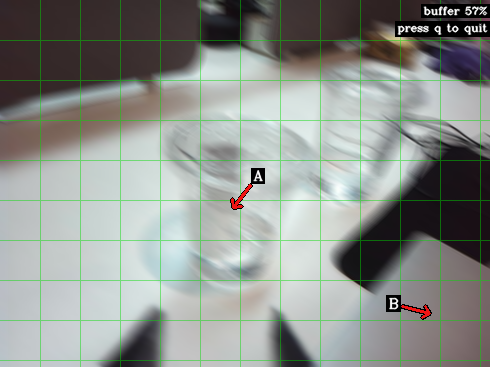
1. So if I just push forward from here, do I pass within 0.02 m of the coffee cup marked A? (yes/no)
No.
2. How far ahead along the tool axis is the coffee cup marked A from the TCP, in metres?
Around 0.116 m.
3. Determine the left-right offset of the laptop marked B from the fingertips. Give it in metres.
Right 0.127 m.
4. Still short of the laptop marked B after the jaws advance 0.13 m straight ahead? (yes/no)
No.
